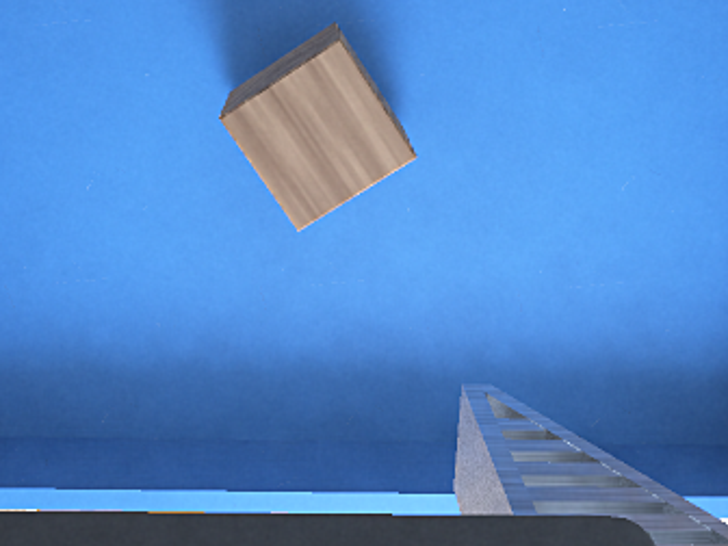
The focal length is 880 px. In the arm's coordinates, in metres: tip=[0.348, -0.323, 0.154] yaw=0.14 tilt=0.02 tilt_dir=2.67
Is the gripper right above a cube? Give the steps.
Cube: at (317, 128)
Where the gripper would land: (260, 146)
Gap right in the picture ≈ 0.016 m
Gap up in the picture ≈ 0.014 m
Picture right, in the arm's axes = (cos(yaw), sin(yaw)) = (cos(0.14), sin(0.14)) = (0.990, 0.140)
Picture up, in the arm's axes = (-sin(yaw), cos(yaw)) = (-0.140, 0.990)
Move = gap right × picture right + gap up × picture up = 0.016 × (0.990, 0.140) + 0.014 × (-0.140, 0.990) = (0.014, 0.016) m
Target = tip + move = (0.348, -0.323) + (0.014, 0.016) = (0.362, -0.307) m
Length of the move = √(0.014² + 0.016²) = 0.021 m
Lined up (within 0.02 m)? 0.021 ≥ 0.02, so no
